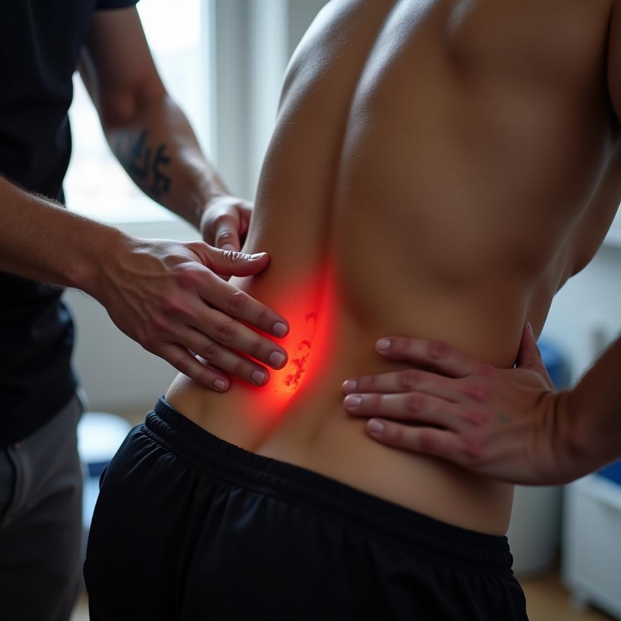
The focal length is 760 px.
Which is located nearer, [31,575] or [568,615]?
[31,575]

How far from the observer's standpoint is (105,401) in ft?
10.1

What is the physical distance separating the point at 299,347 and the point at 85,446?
5.90ft

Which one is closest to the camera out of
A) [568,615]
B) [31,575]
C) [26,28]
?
[26,28]

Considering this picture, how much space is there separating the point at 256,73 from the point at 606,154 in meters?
2.43

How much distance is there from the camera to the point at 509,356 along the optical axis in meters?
0.85

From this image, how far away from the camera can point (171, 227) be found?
3.23 m

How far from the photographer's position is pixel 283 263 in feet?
2.92

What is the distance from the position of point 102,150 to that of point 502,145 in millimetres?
2730

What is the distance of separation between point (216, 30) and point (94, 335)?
133cm

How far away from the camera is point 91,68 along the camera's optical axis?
1522mm

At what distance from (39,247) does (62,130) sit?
0.45 meters

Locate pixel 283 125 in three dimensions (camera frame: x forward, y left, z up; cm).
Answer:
(93, 3, 23)

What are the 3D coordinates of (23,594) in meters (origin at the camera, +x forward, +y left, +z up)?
(1.38, 0.52, -0.52)

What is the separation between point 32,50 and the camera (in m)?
1.17

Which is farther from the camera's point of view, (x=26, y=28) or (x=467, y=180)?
(x=26, y=28)

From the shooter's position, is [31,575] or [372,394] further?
[31,575]

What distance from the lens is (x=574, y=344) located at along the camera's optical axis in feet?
7.47

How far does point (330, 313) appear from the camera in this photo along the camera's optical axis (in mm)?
854

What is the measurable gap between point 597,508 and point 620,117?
5.33 ft

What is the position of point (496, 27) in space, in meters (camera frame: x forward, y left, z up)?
(0.75, -0.18, 0.28)

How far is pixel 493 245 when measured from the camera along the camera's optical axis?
77cm

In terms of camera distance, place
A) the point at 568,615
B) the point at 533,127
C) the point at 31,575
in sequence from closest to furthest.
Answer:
the point at 533,127 → the point at 31,575 → the point at 568,615
